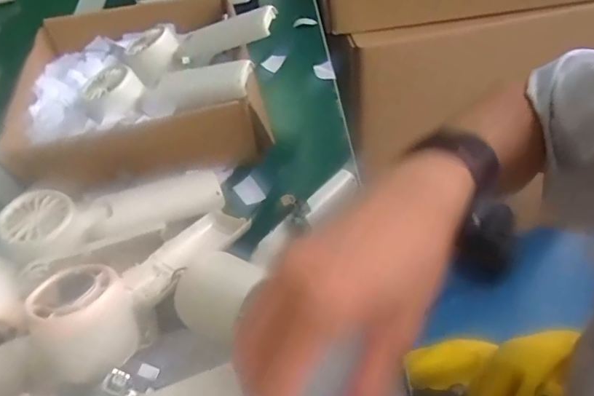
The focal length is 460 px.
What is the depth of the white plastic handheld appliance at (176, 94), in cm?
42.0
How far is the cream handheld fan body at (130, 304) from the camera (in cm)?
33.6
